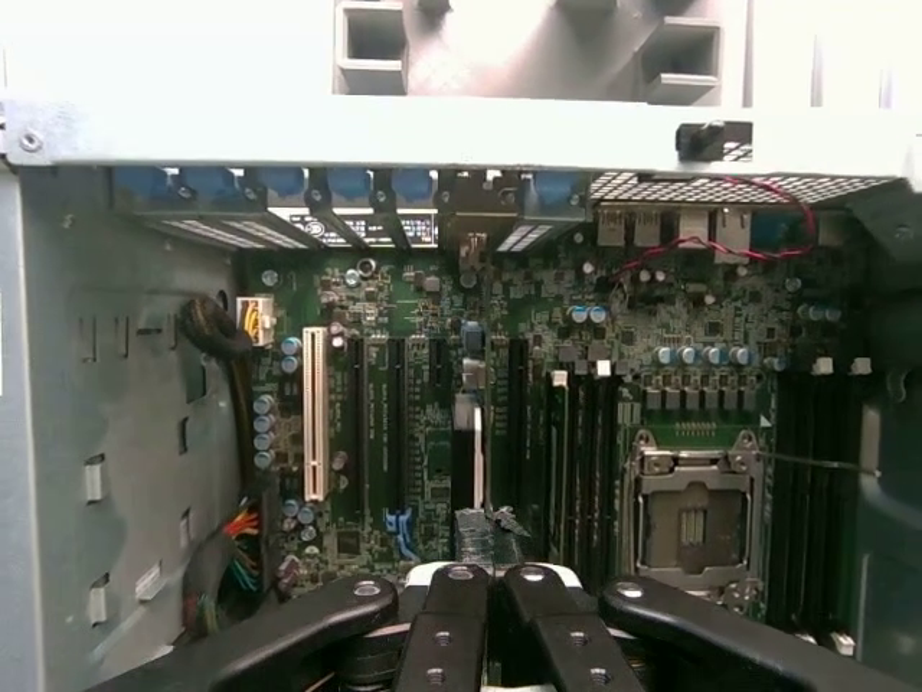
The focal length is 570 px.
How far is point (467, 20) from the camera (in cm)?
29.5
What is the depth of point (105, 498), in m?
0.177
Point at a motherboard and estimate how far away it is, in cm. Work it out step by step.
Position in the image: (636, 424)
Endpoints: (254, 395), (776, 420)
Size in the image = √((776 - 254)² + (420 - 395)²) = 523 px
Physical size ≈ 27.4 cm
Depth = focal length · physical size / size in the image = 570 · 27.4 / 523 = 29.9 cm
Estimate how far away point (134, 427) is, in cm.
19.4
